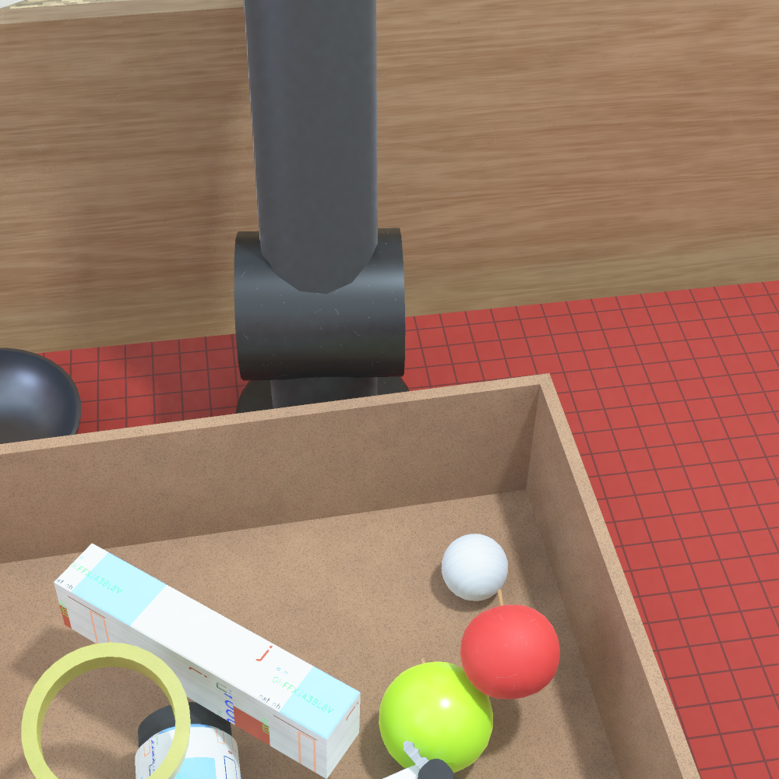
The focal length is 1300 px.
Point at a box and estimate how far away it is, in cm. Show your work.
Position in the image: (213, 659)
Endpoints: (64, 571), (352, 741)
Apparent size = sqrt((352 - 64)^2 + (741 - 571)^2) = 334 px
True size: about 20.7 cm
Depth = focal length * true size / apparent size = 1300 * 20.7 / 334 = 80.6 cm
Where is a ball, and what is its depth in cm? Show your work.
Position in the image: (474, 567)
Endpoints: (474, 534), (474, 600)
Apparent size = 600 - 534 = 66 px
True size: about 4.6 cm
Depth = focal length * true size / apparent size = 1300 * 4.6 / 66 = 90.6 cm
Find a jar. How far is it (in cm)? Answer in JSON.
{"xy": [202, 750], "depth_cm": 77.7}
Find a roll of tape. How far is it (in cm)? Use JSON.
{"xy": [95, 660], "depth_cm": 74.5}
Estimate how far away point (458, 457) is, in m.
0.951
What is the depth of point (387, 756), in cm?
84.1
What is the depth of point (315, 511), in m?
0.966
